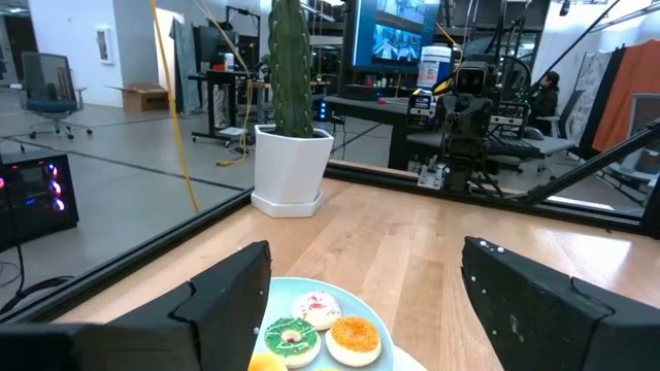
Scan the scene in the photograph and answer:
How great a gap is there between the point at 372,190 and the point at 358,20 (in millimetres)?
724

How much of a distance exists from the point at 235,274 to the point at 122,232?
2.403 meters

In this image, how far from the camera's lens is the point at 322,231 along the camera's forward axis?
53.5 centimetres

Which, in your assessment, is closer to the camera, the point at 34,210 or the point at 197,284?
the point at 197,284

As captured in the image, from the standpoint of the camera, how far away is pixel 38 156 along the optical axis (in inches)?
76.64

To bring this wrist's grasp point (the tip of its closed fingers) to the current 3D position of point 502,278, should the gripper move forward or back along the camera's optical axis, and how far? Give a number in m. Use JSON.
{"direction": "back", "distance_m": 0.027}

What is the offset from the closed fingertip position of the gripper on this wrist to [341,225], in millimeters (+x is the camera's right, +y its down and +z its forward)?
(5, 42, 452)

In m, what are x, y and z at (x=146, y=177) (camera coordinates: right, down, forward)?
(-1.702, -0.101, 3.041)

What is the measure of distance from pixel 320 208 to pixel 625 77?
4.496 metres

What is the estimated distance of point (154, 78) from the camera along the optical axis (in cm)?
583.6

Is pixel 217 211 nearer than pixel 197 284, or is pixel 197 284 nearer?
pixel 197 284

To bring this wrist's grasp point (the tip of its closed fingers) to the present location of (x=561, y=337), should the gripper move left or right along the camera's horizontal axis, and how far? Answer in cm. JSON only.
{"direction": "right", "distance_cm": 3.5}

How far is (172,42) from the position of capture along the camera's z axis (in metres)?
4.609

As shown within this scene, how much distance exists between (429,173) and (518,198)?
202 millimetres

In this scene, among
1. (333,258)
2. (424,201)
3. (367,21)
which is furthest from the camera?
(367,21)

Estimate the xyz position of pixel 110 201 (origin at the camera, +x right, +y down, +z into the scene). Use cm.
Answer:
(-167.4, 9.5, 249.8)

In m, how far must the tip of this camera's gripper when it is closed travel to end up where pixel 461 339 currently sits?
0.287

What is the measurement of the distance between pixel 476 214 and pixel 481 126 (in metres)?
0.212

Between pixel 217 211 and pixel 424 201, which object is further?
pixel 424 201

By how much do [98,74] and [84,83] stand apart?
302 mm

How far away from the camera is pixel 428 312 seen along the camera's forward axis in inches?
14.54

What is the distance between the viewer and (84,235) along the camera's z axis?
200.8cm

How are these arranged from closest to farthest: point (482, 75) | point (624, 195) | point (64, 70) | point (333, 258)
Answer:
point (333, 258), point (482, 75), point (624, 195), point (64, 70)

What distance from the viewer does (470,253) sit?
0.325 ft

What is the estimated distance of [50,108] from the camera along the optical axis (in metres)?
3.705

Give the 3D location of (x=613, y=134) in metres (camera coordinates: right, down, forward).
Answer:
(3.005, -0.584, 3.545)

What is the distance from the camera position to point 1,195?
1816 mm
